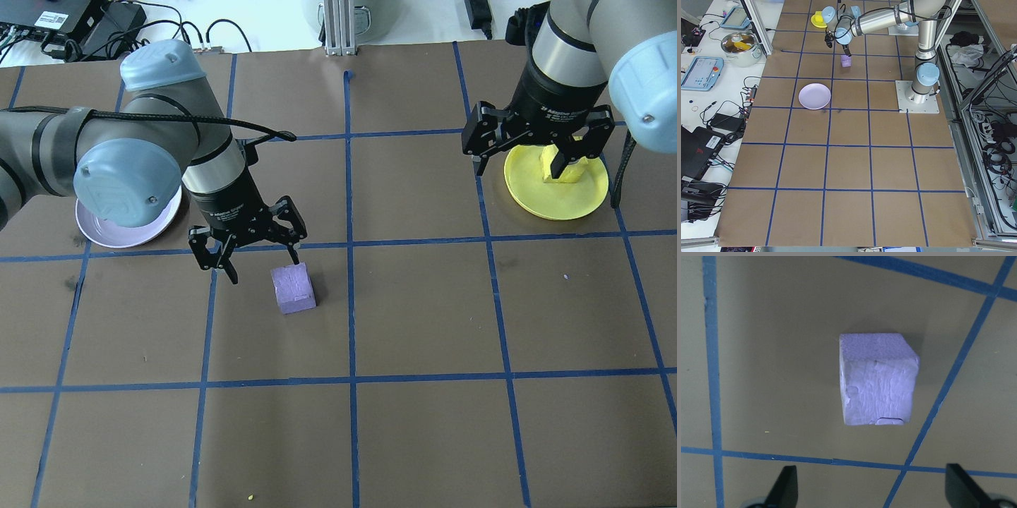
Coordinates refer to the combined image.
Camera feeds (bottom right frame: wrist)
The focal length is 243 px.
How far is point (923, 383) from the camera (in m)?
0.264
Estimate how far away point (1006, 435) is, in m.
0.318
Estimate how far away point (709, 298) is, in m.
0.199
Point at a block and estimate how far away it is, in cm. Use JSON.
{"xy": [877, 379], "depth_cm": 18.4}
